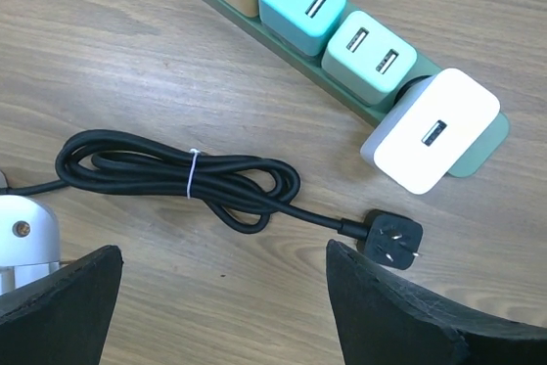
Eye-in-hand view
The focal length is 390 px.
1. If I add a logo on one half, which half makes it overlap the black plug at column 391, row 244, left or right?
right
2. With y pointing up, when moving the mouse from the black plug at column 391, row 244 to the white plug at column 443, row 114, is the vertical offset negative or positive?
positive
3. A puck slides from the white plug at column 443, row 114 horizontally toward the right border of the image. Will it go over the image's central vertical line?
no
